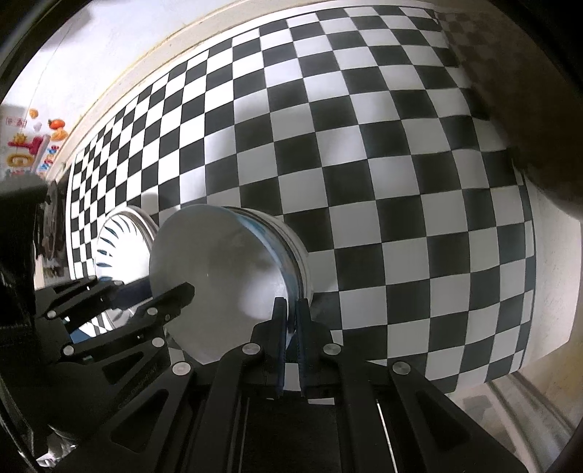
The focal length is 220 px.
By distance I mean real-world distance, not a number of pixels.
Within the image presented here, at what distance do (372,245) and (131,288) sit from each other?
0.663ft

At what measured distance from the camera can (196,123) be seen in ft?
0.804

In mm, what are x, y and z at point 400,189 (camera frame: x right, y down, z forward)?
(99, -52, 185)

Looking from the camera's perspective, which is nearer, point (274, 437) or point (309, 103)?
point (309, 103)

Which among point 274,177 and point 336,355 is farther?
point 274,177

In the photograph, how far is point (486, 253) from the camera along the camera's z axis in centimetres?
16.1

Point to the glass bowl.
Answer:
(219, 277)

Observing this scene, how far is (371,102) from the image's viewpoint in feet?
0.609

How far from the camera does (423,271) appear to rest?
0.601 ft

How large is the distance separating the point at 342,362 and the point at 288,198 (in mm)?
172

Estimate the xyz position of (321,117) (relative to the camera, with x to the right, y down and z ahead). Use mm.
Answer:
(31, -130, 201)

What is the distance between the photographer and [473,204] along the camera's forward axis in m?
0.164

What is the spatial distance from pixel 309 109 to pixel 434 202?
15.3cm

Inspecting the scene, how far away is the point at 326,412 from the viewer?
21.6 cm

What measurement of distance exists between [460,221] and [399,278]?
83mm

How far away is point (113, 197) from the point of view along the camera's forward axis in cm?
30.8

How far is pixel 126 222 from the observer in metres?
0.245

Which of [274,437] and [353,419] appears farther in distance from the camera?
[274,437]
